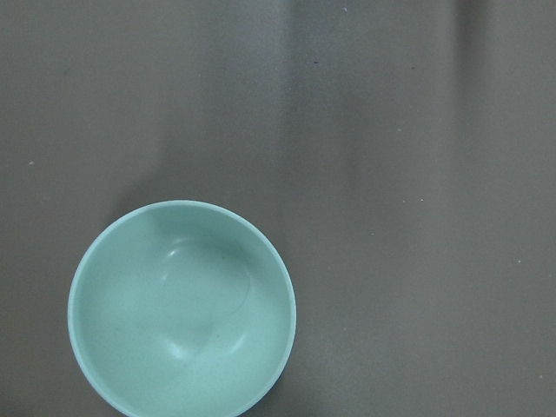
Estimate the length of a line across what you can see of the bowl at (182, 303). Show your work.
Real size ≈ 13.3 cm
Edges: (68, 308), (294, 308)
Size in pixels = 294 - 68 = 226 px
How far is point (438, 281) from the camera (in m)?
0.289
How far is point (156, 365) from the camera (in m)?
0.273
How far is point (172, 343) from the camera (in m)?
0.284
